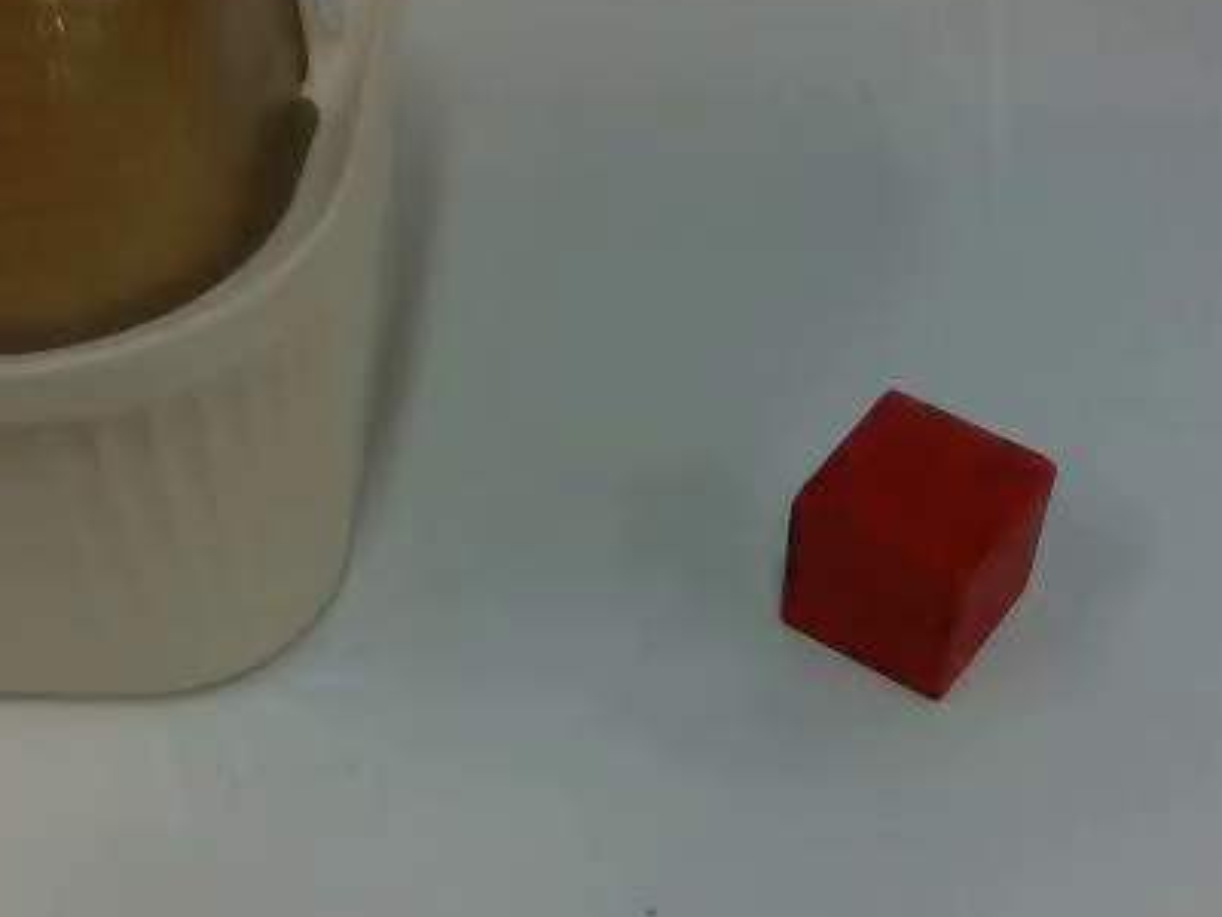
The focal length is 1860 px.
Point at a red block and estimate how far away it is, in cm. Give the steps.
Position in the image: (918, 539)
Endpoints: (852, 657), (970, 422)
Size in pixels = sqrt((970 - 852)**2 + (657 - 422)**2) = 263 px
True size ~ 6.7 cm
Depth = focal length * true size / size in pixels = 1860 * 6.7 / 263 = 47.4 cm
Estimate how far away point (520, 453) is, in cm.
55.0
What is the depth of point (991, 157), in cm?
63.4
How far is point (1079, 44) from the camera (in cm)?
67.5
